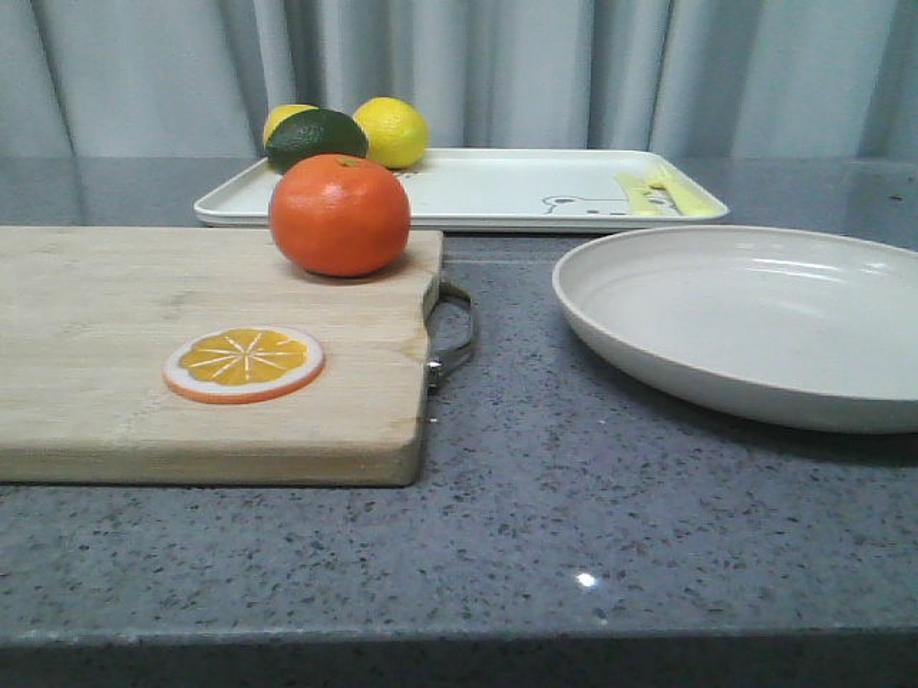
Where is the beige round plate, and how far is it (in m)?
(848, 306), 0.354 m
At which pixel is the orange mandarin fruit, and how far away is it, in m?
(334, 215), 0.328 m
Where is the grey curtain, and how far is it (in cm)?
(684, 80), 73.5 cm
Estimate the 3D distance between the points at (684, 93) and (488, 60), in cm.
21.7
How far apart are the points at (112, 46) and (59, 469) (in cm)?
66.0
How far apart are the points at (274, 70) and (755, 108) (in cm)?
53.0
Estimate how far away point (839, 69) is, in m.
0.746
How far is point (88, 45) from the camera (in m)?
0.736
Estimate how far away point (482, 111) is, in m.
0.816
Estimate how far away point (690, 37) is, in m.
0.718
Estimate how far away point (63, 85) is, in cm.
74.3
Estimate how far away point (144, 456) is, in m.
0.221
